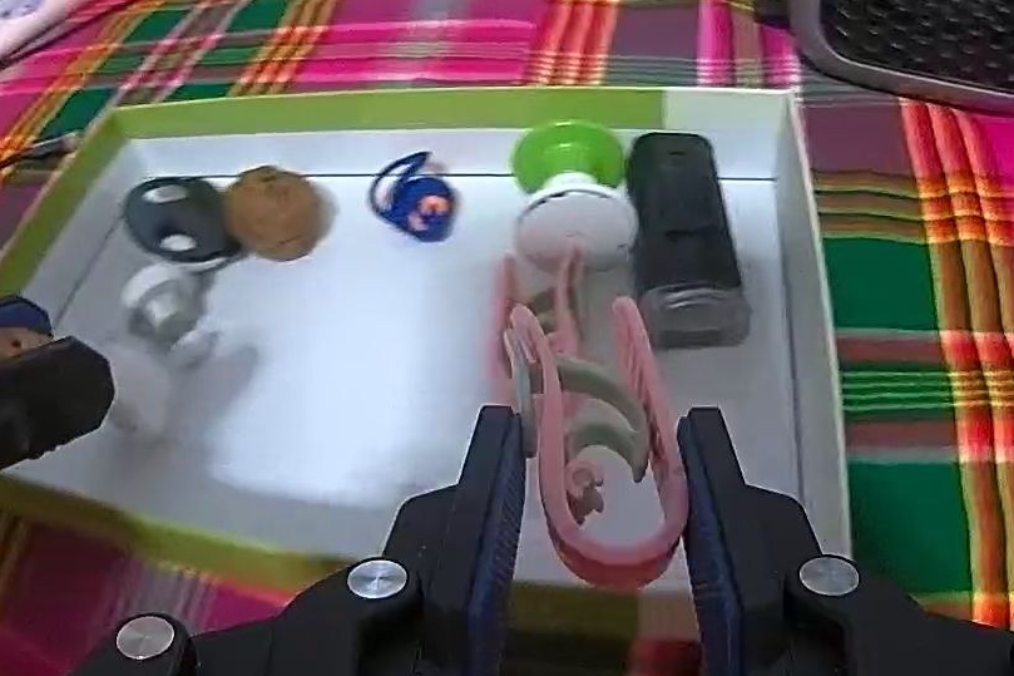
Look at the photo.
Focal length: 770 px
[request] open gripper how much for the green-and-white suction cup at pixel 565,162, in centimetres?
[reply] Close to 2.5 centimetres.
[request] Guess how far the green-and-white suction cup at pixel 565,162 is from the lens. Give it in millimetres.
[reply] I'd estimate 217 millimetres.
